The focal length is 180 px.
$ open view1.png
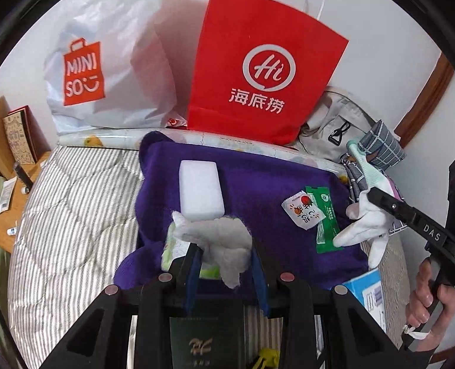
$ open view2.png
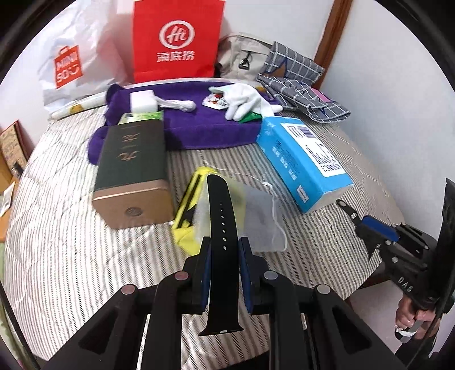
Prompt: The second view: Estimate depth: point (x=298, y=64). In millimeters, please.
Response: The camera sees point (x=298, y=64) at a depth of 396 mm.

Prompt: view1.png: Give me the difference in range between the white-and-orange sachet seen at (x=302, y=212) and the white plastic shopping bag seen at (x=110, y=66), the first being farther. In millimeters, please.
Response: Relative to the white plastic shopping bag seen at (x=110, y=66), the white-and-orange sachet seen at (x=302, y=212) is further back by 106 mm.

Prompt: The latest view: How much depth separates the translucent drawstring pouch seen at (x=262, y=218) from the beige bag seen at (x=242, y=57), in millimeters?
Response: The depth of the beige bag seen at (x=242, y=57) exceeds that of the translucent drawstring pouch seen at (x=262, y=218) by 187 mm.

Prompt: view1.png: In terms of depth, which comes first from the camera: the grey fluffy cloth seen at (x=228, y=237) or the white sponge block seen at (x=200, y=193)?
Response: Comparing the grey fluffy cloth seen at (x=228, y=237) and the white sponge block seen at (x=200, y=193), the smaller distance from the camera belongs to the grey fluffy cloth.

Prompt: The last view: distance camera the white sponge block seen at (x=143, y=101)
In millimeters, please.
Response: The estimated depth of the white sponge block seen at (x=143, y=101) from the camera is 271 mm.

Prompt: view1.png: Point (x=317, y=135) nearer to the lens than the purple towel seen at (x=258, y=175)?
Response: No

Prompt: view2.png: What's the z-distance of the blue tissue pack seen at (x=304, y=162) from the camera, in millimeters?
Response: The camera is separated from the blue tissue pack seen at (x=304, y=162) by 207 mm.

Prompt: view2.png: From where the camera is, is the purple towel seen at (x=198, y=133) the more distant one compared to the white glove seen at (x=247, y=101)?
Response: No

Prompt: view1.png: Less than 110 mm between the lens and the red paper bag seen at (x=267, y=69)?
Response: No

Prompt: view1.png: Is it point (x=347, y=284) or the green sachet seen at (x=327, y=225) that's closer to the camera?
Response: Of the two, point (x=347, y=284) and the green sachet seen at (x=327, y=225), the one nearest the camera is point (x=347, y=284).

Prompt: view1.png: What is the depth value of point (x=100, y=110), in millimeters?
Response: From where the picture was taken, point (x=100, y=110) is about 205 mm away.

